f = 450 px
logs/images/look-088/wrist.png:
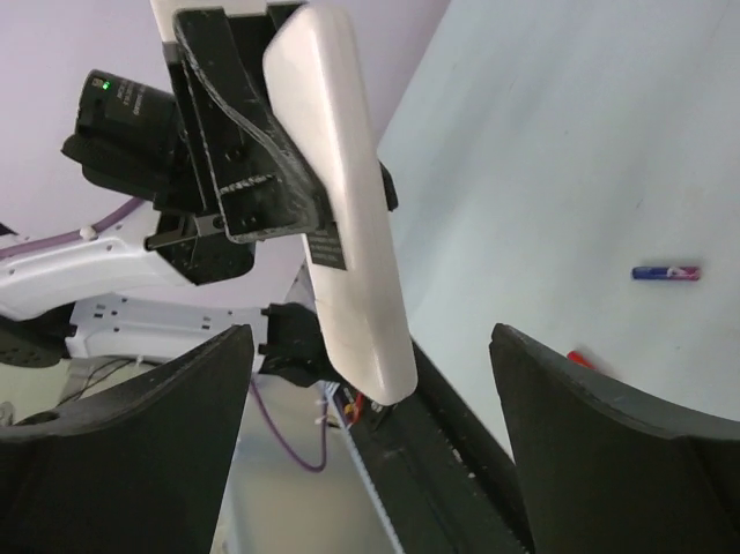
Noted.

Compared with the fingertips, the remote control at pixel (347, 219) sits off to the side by 7mm to the left.
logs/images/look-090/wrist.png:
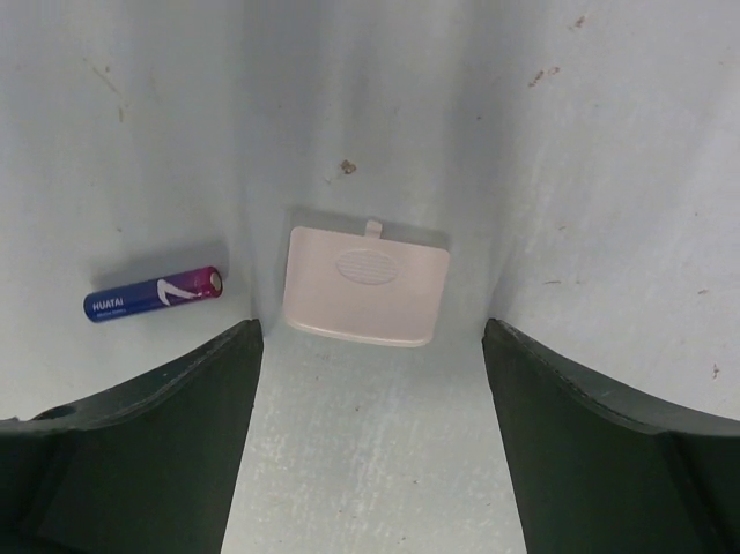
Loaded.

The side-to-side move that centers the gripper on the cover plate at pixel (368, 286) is 1mm to the left.
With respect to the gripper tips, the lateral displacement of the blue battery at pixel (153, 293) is 67mm to the left.
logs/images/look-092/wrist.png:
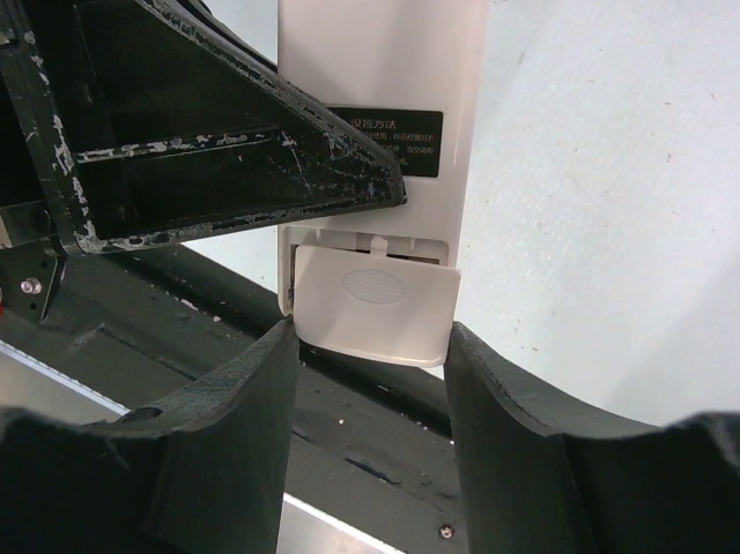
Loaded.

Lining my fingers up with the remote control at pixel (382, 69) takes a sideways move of 3mm to the right.
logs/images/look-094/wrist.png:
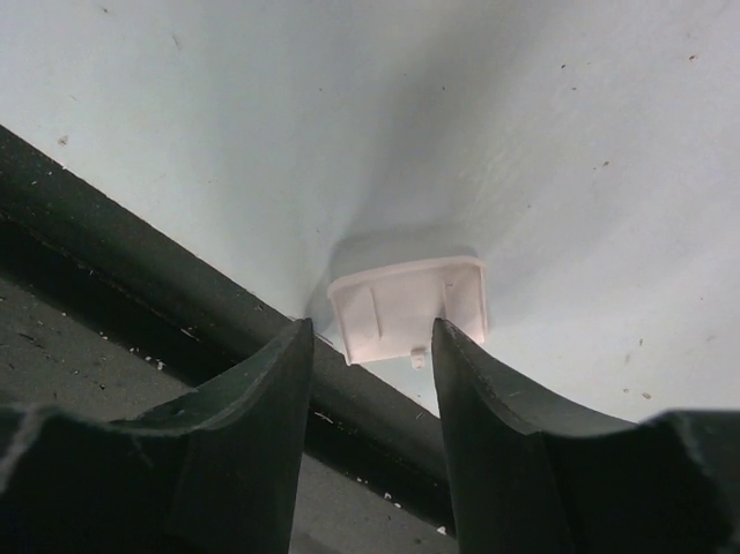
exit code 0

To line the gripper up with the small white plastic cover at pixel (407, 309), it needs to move 12mm to the right.
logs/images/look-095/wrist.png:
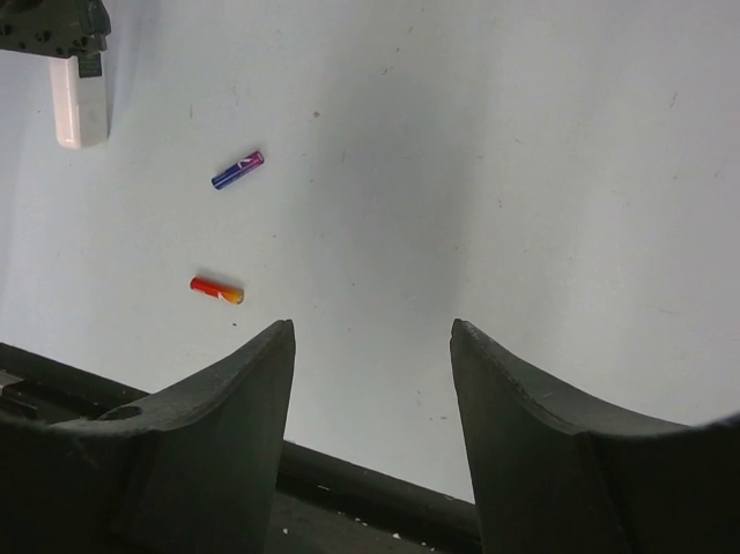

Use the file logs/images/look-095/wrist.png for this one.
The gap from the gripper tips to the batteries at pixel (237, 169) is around 235mm.
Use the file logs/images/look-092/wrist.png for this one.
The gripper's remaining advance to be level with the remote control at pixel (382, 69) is 33mm.
